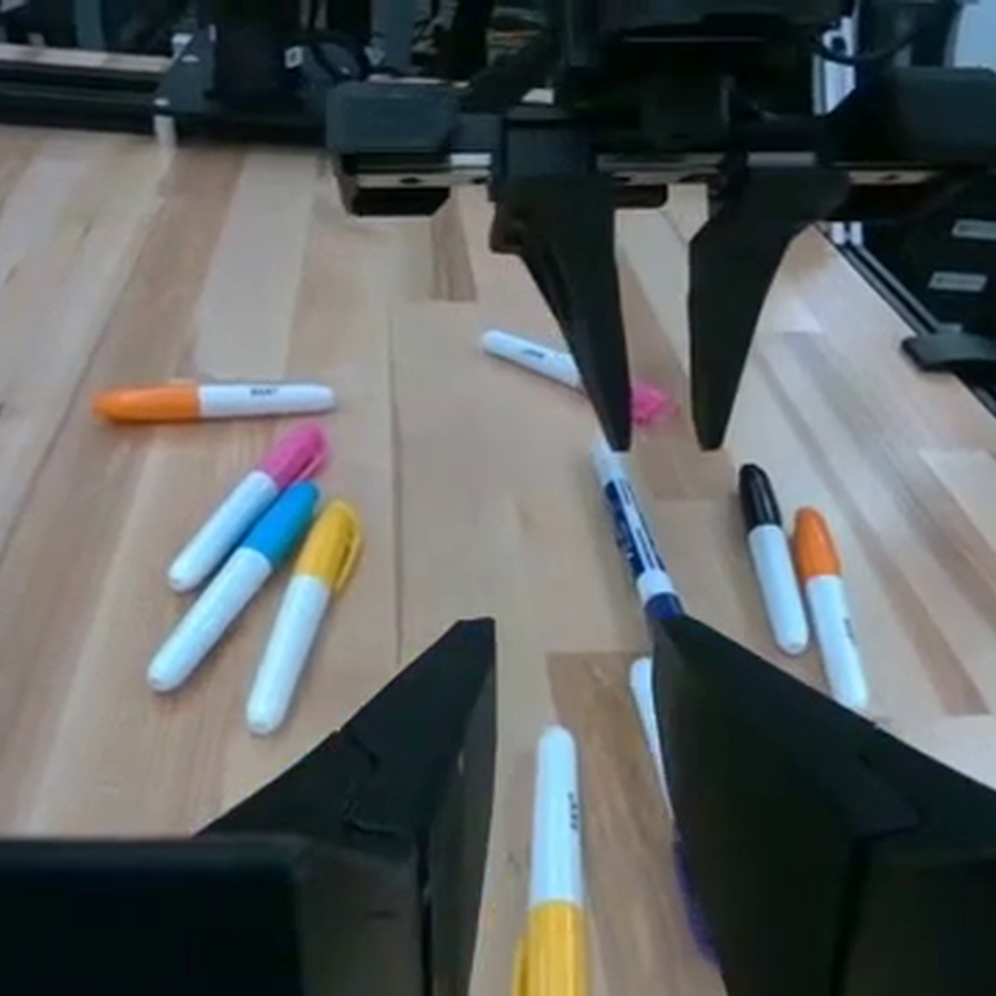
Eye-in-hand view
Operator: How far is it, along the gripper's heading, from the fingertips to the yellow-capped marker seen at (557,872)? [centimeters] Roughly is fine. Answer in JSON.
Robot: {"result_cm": 6}
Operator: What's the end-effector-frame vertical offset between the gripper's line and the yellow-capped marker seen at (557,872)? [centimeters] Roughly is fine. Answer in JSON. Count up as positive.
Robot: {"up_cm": -9}
